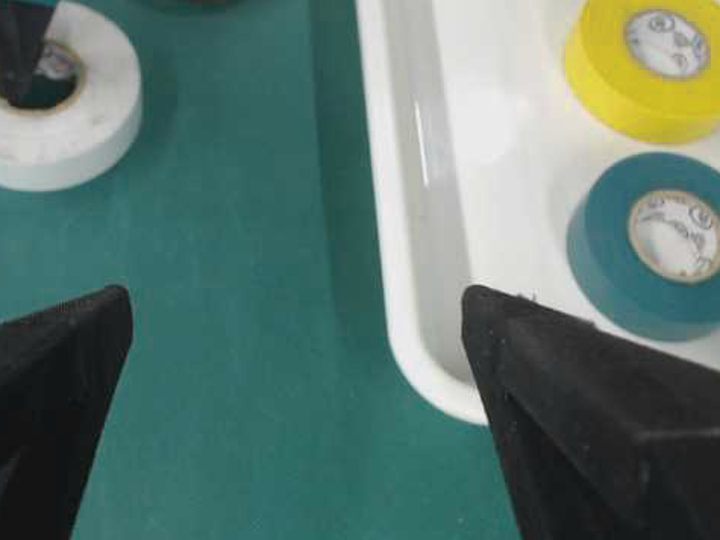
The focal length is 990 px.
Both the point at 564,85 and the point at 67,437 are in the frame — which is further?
the point at 564,85

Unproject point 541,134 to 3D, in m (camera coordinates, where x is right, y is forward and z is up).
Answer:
(0.072, 0.396, 0.054)

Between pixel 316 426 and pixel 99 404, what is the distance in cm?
19.4

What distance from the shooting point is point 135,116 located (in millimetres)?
357

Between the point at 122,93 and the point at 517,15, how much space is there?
0.172 m

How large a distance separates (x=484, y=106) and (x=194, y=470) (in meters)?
0.185

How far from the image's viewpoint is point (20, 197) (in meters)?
0.351

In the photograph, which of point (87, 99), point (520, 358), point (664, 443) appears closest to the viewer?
point (664, 443)

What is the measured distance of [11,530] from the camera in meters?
0.119

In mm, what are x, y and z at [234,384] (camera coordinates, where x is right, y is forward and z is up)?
(-43, 332, -39)

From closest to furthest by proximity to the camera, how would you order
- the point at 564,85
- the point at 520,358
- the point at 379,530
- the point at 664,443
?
the point at 664,443
the point at 520,358
the point at 379,530
the point at 564,85

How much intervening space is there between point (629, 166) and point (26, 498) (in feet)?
0.969

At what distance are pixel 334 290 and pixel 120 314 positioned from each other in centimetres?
20.7

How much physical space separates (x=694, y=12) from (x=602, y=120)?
0.062 meters

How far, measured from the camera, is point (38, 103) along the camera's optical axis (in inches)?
14.47

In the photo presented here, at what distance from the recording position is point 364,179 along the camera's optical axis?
0.376 meters

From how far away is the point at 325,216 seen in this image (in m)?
0.367

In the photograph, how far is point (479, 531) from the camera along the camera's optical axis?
32.2cm

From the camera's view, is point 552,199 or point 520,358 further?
point 552,199

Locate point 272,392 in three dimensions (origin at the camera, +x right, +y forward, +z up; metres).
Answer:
(-0.030, 0.332, -0.041)

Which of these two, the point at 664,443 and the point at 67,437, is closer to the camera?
the point at 664,443

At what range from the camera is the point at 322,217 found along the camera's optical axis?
0.366 meters

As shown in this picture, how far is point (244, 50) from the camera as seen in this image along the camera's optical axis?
396 mm
